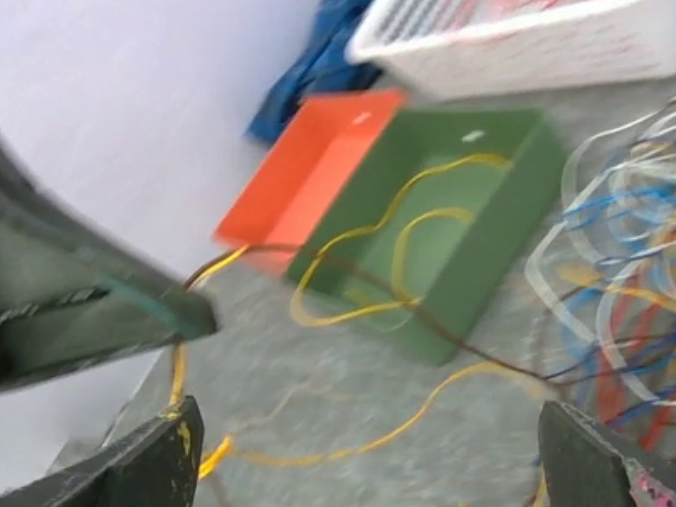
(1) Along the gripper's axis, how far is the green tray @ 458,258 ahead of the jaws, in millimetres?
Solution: Approximately 257 millimetres.
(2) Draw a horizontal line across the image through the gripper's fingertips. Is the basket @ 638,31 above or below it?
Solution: Above.
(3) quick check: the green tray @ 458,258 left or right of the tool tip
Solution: Right.
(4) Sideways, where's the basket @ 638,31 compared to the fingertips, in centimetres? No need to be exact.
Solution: Right 18 centimetres.
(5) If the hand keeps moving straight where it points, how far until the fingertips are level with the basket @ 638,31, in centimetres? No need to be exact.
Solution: Approximately 37 centimetres.
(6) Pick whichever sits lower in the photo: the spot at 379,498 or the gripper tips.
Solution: The spot at 379,498.
